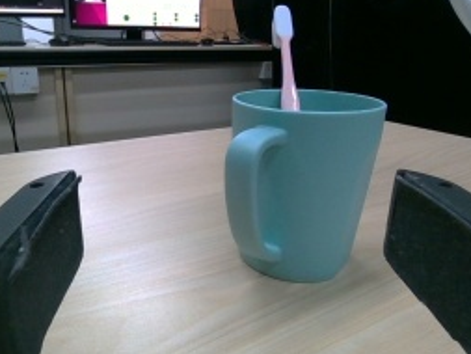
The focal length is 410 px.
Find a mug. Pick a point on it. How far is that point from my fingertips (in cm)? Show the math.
Where the fingertips would meet: at (228, 194), depth ~ 11.4 cm
Mug: at (302, 153), depth ~ 19.9 cm
Forward = object depth - fingertip depth = 19.9 - 11.4 = 8.5 cm
Right of the fingertips ~ 4.4 cm
Down from the fingertips ~ -1.5 cm
Distance = sqrt(forward**2 + right**2 + down**2) = sqrt(8.5**2 + 4.4**2 + (-1.5)**2) = 9.7 cm
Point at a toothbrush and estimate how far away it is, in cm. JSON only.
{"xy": [282, 17], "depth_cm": 28.4}
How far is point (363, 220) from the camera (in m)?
0.312
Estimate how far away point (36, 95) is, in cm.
138.0
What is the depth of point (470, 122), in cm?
115.1
